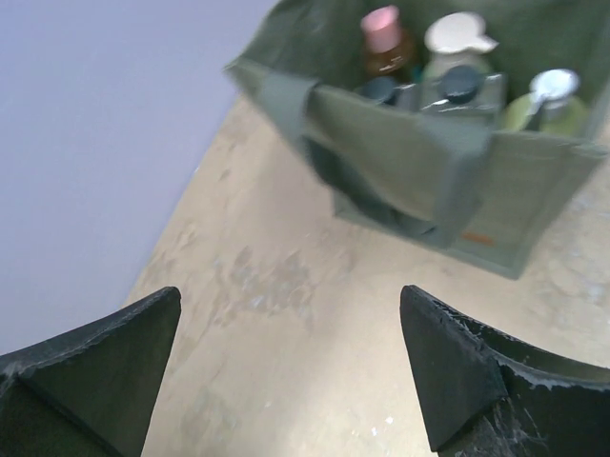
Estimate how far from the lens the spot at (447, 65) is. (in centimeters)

The spot at (447, 65) sits about 36.1 centimeters away.

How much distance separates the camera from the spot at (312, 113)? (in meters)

The depth is 0.253 meters.

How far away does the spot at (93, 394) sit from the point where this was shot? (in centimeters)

Estimated at 8.7 centimeters.

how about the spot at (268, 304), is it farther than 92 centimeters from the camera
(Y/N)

N

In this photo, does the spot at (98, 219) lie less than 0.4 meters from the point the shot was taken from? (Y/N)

N

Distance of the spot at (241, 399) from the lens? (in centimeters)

It's 50.0 centimeters away.

